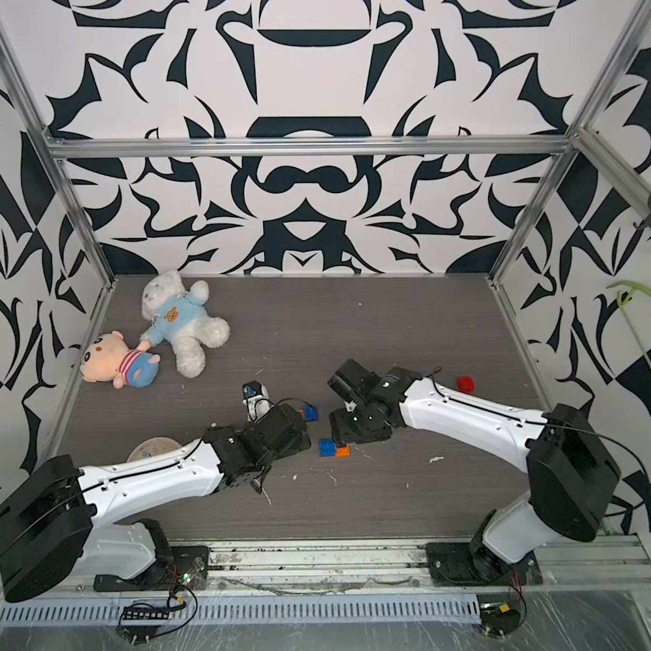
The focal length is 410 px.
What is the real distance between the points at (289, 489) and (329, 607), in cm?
21.3
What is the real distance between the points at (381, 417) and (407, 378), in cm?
7.2
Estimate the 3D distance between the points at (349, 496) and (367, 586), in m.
0.157
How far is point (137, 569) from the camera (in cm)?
61.2
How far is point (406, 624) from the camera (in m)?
0.702
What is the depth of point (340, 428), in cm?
76.9
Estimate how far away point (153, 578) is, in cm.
65.2
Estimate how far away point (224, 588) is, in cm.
72.9
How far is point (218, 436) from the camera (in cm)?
59.5
